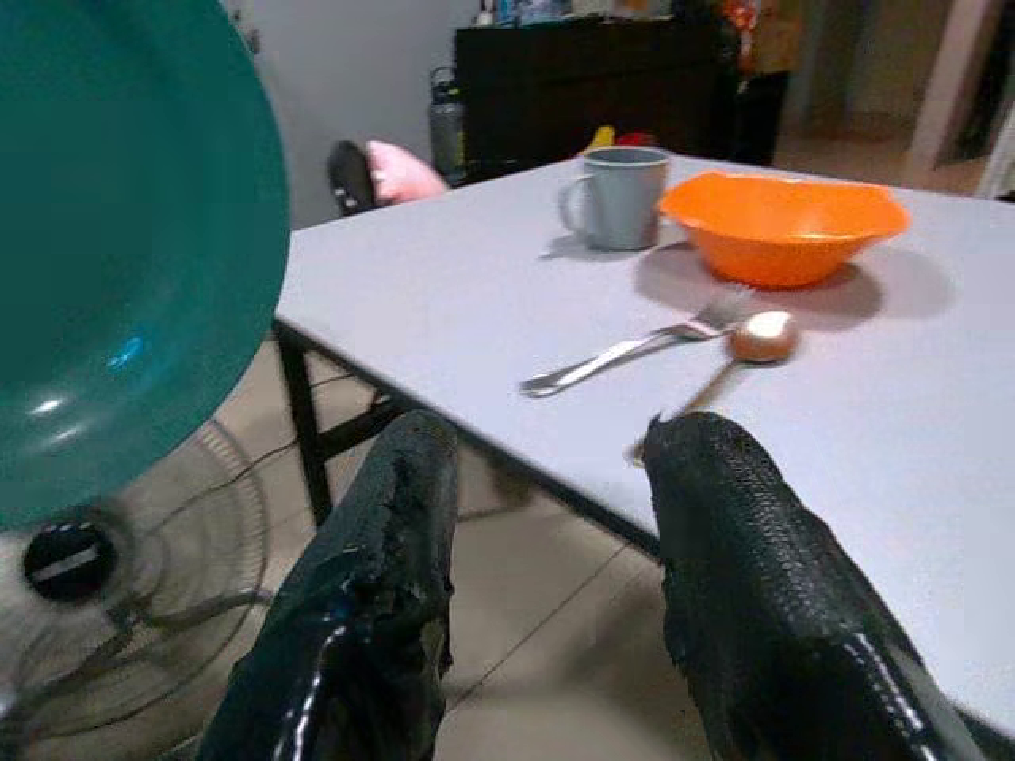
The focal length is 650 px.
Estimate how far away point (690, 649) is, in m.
0.076
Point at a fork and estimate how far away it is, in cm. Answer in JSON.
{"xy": [685, 330], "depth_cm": 43.2}
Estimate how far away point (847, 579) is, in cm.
6.1
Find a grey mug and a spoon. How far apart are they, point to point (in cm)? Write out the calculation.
Grey mug: at (620, 197), depth ≈ 55.5 cm
Spoon: at (736, 354), depth ≈ 40.1 cm
Gap in the image plane ≈ 14.7 cm
Depth gap = 55.5 − 40.1 = 15.4 cm
Straight-line distance = √(gap in the image plane² + depth gap²) = √(14.7² + 15.4²) = 21.3 cm
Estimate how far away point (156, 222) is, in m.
0.254
